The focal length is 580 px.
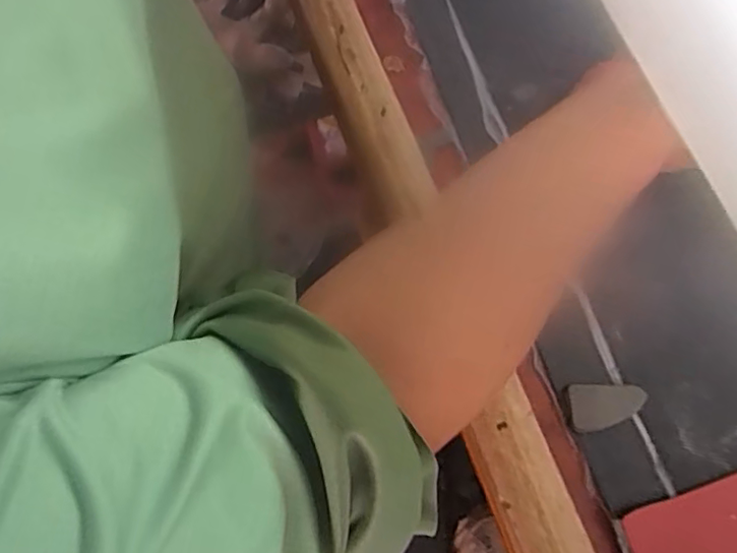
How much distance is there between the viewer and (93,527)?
0.131m

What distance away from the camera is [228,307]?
20.0cm

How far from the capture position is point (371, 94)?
0.351 metres

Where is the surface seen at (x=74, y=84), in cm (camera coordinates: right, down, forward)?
(-9.2, -6.0, 16.9)

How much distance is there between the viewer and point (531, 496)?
313 millimetres

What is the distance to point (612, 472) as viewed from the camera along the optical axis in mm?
339

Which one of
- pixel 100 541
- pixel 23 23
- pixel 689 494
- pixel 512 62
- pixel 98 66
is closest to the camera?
pixel 100 541

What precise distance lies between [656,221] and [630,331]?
6.5 cm

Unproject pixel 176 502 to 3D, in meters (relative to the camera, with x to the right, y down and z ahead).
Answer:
(-0.049, 0.056, 0.143)

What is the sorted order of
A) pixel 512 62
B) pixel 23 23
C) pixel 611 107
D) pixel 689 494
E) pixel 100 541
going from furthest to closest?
1. pixel 512 62
2. pixel 689 494
3. pixel 611 107
4. pixel 23 23
5. pixel 100 541

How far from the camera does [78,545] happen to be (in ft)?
0.417

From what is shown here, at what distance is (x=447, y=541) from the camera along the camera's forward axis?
1234mm

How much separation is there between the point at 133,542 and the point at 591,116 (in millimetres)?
266

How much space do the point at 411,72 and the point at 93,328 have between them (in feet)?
0.954

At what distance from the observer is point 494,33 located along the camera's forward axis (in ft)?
1.280

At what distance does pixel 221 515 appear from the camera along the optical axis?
0.165 metres

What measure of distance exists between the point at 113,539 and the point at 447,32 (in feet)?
1.172

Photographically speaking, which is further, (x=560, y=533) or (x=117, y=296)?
(x=560, y=533)

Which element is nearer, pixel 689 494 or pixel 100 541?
pixel 100 541

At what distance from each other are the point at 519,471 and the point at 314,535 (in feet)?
0.552

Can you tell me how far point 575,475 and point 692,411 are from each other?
7.7cm

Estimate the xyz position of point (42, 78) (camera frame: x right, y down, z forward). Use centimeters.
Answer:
(-9.7, -5.9, 15.9)

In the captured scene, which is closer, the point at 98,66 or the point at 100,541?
the point at 100,541
